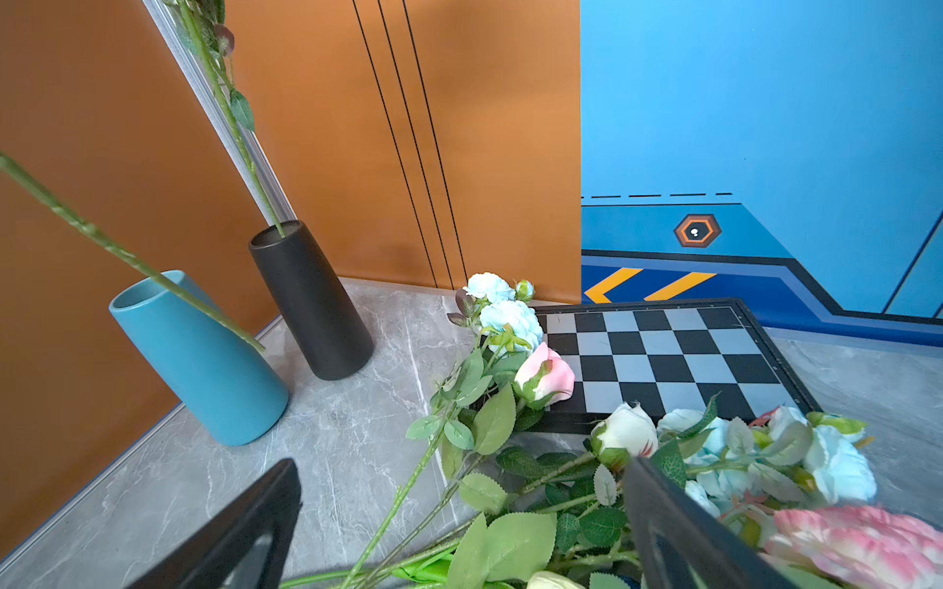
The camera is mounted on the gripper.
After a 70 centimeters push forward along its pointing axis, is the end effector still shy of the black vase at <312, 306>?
no

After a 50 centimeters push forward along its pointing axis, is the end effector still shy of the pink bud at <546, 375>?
no

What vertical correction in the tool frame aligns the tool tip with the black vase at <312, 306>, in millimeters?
Go 122 millimeters down.

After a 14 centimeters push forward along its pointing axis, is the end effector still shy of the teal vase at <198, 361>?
yes

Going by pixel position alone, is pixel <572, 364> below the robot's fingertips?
No.

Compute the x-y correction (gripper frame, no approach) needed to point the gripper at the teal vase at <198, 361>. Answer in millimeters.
It's 295 millimeters left and 146 millimeters down in the gripper's frame.

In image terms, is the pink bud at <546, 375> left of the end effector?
no

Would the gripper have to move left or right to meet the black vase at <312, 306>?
Left.

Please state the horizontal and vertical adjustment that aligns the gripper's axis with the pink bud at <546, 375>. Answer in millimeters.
To line the gripper up with the pink bud at <546, 375> in its own frame, it should move 82 millimeters right and 129 millimeters down.

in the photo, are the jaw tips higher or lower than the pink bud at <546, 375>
In the photo, the jaw tips appear lower than the pink bud at <546, 375>.

